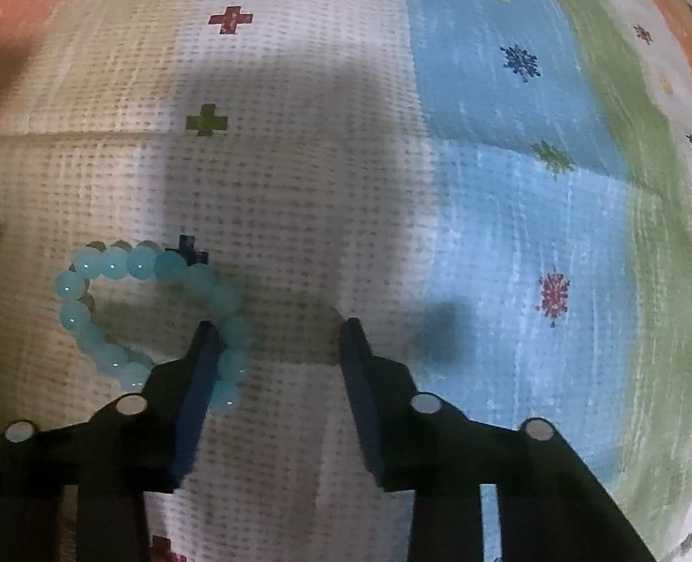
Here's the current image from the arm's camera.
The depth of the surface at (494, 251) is 13.6 cm.
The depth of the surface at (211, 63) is 13.3 cm.
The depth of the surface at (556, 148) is 15.0 cm.
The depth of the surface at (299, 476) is 11.5 cm.
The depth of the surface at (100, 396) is 10.9 cm.
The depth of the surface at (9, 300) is 10.7 cm.
